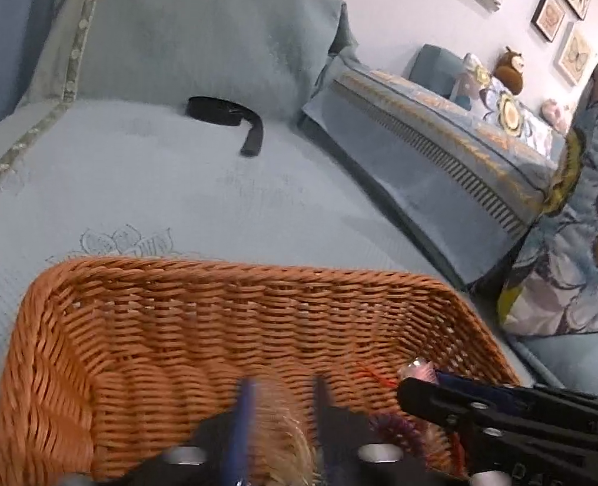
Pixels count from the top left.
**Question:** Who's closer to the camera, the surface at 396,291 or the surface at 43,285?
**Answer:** The surface at 43,285.

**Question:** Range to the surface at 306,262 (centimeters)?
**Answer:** About 36.5 cm.

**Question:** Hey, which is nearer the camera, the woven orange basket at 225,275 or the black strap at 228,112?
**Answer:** The woven orange basket.

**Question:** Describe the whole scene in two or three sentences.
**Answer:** A woven orange-brown basket holding a few small items sits on a sofa with a pale blue-grey cover, with dark gripper parts at the bottom of the view. A coiled black strap lies on the seat behind the basket. Patterned cushions, a brown plush toy and framed pictures on a pale wall can be seen to the right.

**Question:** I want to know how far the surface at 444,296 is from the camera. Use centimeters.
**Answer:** About 26.3 cm.

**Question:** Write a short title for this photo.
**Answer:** Wicker Basket on a Sofa

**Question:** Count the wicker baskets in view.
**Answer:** One

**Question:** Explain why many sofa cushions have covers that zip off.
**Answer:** Removable covers can be taken off and washed without soaking the filling inside.

